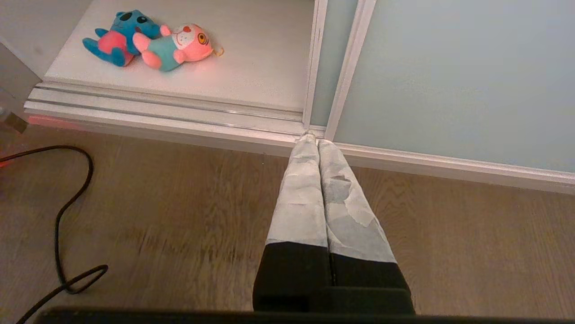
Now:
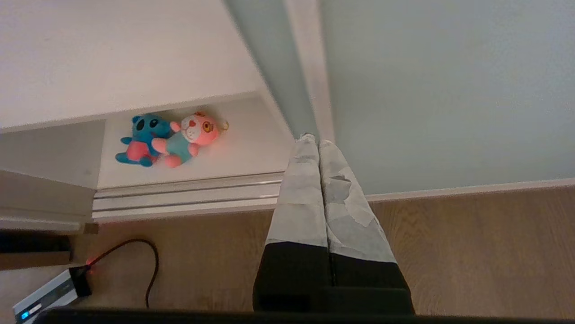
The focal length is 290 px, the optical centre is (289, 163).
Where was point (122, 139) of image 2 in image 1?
[96, 30]
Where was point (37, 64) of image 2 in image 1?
out of view
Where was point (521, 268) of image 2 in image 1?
[502, 261]
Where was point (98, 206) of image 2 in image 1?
[37, 96]
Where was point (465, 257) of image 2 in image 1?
[447, 240]
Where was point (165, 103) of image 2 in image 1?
out of view
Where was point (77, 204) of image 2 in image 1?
[13, 81]
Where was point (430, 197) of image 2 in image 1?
[419, 171]
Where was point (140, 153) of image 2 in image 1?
[115, 45]
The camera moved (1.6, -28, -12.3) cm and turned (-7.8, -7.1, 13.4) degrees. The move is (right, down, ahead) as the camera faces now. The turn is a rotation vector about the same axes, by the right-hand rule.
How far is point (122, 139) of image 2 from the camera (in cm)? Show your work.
Same point in image 1: (96, 30)
Lens distortion: small
With the camera's turn undone = (96, 30) rotated by (7.8, 7.1, -13.4) degrees = (105, 37)
Shift in y = 37 - 139 = -102 px
Pixels from centre = 37 - 163 = -126 px
Depth = (focal length * move down - pixels from centre * move ahead) / shift = (290 * (-28) - (-126) * (-12.3)) / (-102) = (-8120 - 1549.8) / (-102) = -9669.8 / (-102) = 94.8 cm
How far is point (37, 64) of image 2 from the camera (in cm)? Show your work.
Same point in image 1: out of view, so can't triangulate
Estimated depth ~ 50.5 cm
